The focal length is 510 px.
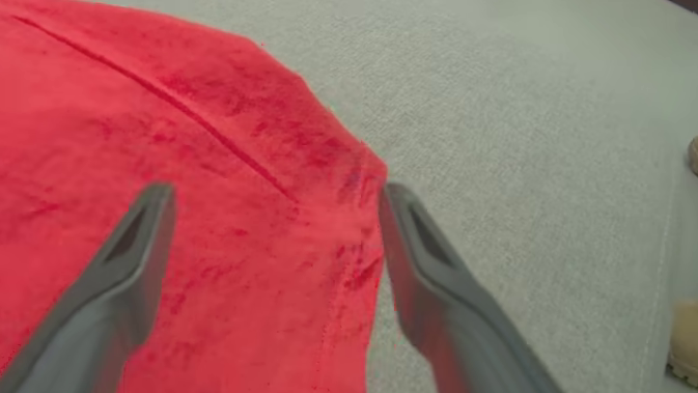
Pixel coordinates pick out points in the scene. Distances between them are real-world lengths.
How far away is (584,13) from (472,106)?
1.41m

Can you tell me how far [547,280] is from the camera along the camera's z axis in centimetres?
25.5

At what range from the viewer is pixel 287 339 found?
0.581 feet

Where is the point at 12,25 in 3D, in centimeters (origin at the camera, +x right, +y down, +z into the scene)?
(-12.3, -6.3, 16.6)

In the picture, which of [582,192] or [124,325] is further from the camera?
[582,192]

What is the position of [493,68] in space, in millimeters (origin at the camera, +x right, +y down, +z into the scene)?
(104, -94, 389)

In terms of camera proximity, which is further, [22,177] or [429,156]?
[429,156]

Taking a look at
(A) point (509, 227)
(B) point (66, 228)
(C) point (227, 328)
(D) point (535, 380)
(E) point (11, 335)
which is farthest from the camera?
(A) point (509, 227)

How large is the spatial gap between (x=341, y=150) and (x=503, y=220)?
0.304 ft

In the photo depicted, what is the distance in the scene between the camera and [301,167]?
222 millimetres

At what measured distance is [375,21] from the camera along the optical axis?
40.6cm

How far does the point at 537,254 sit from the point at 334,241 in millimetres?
110

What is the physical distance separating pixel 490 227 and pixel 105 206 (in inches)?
7.23

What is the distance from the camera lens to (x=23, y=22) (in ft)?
0.55

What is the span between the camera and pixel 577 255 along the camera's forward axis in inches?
10.86

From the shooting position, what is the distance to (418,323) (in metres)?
0.09

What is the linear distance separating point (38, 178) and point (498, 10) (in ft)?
4.98

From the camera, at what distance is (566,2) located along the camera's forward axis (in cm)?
158.2

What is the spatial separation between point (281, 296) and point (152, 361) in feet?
0.18

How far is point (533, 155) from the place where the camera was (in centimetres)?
32.1

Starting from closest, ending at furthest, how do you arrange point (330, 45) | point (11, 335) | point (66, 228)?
1. point (11, 335)
2. point (66, 228)
3. point (330, 45)

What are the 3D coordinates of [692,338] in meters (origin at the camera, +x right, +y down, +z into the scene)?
(0.395, 0.164, 0.660)

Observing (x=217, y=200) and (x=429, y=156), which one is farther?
(x=429, y=156)
